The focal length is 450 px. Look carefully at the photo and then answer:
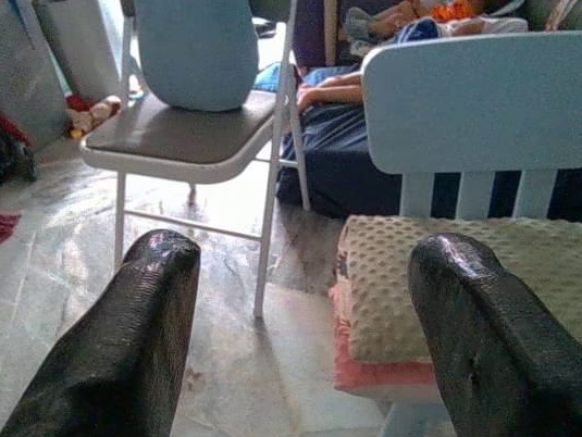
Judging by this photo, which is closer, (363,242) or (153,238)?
(153,238)

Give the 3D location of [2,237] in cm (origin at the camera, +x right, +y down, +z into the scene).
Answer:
(-88.6, 5.9, 133.4)

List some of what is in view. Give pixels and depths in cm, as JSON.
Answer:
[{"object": "pillow", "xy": [196, 42], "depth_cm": 91.2}]

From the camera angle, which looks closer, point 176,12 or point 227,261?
point 176,12

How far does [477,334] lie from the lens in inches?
2.88

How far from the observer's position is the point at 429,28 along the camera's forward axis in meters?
1.351

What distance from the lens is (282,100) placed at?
93.3 centimetres

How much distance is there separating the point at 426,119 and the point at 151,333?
632mm

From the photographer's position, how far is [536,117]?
635mm

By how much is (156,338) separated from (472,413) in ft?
0.179

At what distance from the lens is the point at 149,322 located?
6.5 centimetres

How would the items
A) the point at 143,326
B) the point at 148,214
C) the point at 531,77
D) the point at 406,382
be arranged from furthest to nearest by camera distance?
the point at 148,214, the point at 531,77, the point at 406,382, the point at 143,326

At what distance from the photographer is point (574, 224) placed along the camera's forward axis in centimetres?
67.1

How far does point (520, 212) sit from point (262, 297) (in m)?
0.568

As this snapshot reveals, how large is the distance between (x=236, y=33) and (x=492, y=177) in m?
0.559

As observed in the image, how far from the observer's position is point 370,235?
0.661 metres

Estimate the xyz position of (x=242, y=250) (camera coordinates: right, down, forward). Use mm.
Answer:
(-134, 89, 1222)

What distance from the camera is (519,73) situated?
608mm
